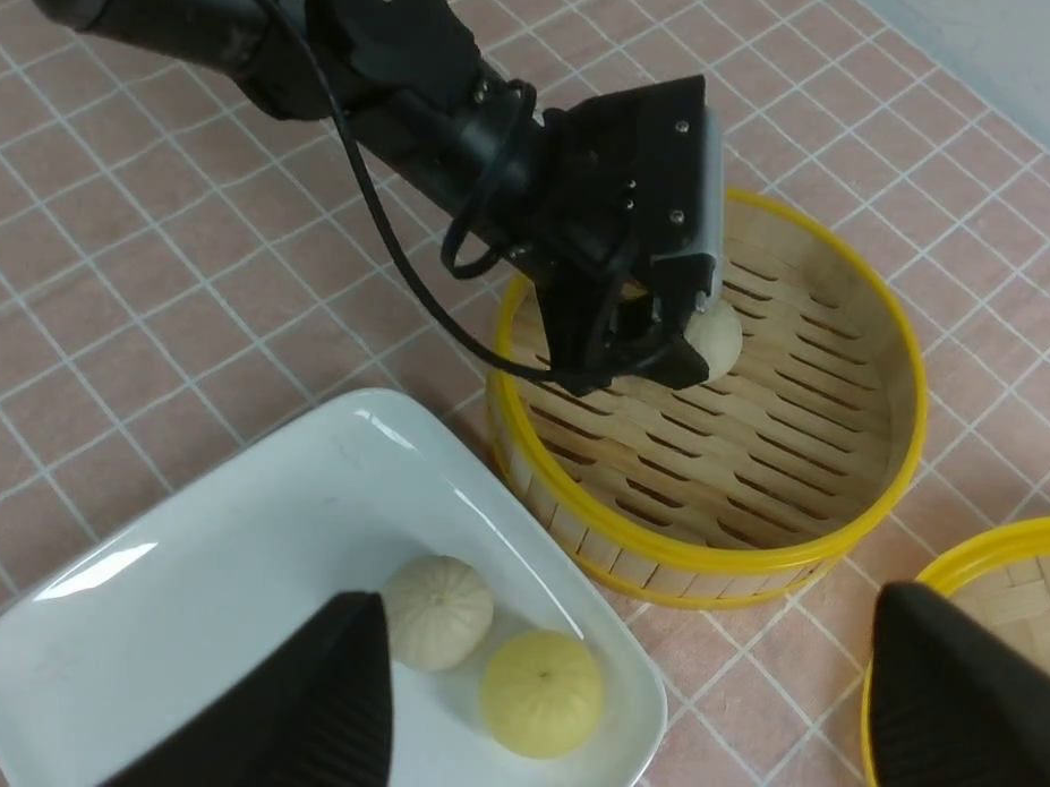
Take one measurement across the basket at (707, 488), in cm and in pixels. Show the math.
Actual size ≈ 22.7 cm
Edges: (561, 546), (889, 294)
Size in pixels = √((889 − 561)² + (546 − 294)²) = 414 px
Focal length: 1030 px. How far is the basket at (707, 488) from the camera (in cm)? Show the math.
Distance from the camera = focal length × actual size ÷ size in pixels = 1030 × 22.7 ÷ 414 = 56.5 cm
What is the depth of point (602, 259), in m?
0.43
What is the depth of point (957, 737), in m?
0.09
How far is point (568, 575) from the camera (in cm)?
50.6
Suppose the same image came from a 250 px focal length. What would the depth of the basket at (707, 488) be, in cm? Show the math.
Distance from the camera = focal length × actual size ÷ size in pixels = 250 × 22.7 ÷ 414 = 13.7 cm
